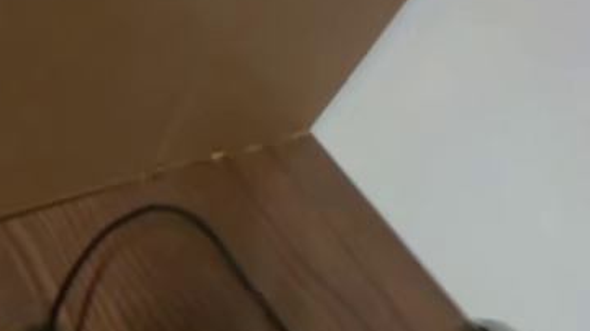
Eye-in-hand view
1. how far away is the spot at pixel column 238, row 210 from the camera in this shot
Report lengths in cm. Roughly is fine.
It's 49cm away.
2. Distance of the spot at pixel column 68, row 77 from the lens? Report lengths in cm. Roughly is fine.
That's 30cm.
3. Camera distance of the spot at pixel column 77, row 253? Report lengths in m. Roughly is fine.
0.37m from the camera.
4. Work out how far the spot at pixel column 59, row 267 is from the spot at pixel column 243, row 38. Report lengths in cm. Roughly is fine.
Roughly 21cm.
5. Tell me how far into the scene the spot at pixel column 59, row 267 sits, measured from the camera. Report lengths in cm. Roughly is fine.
It's 36cm away.
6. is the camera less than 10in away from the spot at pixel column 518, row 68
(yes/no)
No
